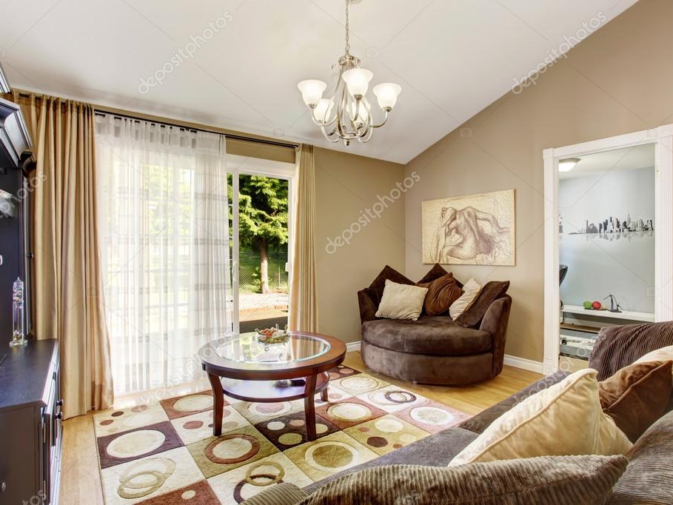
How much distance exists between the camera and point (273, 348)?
9.26 feet

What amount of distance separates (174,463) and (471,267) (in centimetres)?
349

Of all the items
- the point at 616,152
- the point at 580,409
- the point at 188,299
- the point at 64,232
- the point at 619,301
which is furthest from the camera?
the point at 619,301

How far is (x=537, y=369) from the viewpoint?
3851mm

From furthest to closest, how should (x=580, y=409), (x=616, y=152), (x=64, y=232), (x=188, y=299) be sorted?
(x=616, y=152) > (x=188, y=299) > (x=64, y=232) > (x=580, y=409)

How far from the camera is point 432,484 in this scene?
0.60m

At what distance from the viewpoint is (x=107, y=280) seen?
120 inches

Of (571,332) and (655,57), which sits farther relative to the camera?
(571,332)

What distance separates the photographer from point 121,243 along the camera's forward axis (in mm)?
3105

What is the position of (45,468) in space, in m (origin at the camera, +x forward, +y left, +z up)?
(1.62, 1.25, -0.92)

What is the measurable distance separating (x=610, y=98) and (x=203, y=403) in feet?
14.2

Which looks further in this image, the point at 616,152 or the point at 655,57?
the point at 616,152

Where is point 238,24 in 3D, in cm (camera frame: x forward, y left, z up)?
(262, 67, 158)

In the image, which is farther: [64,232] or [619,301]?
[619,301]

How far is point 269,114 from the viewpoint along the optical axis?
360 centimetres

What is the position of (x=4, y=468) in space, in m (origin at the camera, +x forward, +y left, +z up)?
(1.43, 1.26, -0.82)

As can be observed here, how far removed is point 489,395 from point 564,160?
2695 millimetres

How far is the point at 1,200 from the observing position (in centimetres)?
205

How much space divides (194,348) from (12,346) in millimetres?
1369

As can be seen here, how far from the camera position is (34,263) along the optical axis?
2.68 m

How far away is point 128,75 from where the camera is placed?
9.14 ft

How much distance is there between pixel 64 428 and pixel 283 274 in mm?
2272

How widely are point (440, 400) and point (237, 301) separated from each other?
6.87 ft
